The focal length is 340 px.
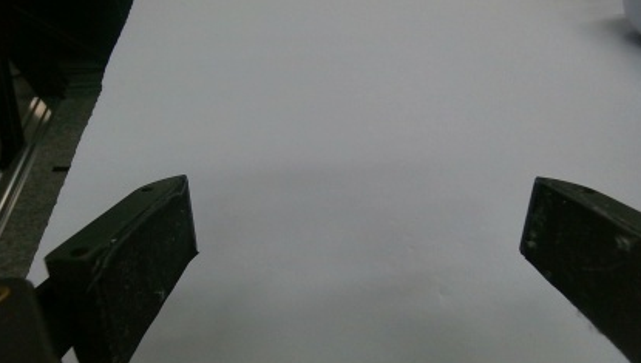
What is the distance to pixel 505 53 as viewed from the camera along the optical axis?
22.4 centimetres

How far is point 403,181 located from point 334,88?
0.243ft

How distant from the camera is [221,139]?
0.170 m

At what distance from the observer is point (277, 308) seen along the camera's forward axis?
121mm

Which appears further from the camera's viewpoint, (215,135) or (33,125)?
(33,125)

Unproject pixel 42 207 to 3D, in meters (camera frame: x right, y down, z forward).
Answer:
(-0.751, 0.071, 0.903)

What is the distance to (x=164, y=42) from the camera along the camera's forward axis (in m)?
0.222

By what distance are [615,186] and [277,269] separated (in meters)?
0.163

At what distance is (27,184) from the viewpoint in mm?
948

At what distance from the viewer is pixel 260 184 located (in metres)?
0.154

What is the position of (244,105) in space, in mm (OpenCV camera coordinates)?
(-42, -42, 186)

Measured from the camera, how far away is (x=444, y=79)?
0.673 ft

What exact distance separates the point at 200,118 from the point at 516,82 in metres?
0.189

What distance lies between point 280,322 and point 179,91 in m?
0.142

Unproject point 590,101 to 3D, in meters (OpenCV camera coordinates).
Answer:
(0.160, -0.048, 0.196)

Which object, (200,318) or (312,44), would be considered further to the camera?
(312,44)

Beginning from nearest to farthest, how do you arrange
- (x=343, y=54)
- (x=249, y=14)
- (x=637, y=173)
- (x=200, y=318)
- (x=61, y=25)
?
(x=200, y=318)
(x=637, y=173)
(x=343, y=54)
(x=249, y=14)
(x=61, y=25)

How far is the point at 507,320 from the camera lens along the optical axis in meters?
0.119

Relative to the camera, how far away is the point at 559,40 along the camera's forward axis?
0.770 feet

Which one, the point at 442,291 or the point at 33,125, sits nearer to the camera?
the point at 442,291

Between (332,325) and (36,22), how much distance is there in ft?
4.045

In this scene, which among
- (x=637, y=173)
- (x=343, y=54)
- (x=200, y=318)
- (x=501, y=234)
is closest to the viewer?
(x=200, y=318)

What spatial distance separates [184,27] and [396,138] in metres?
0.170
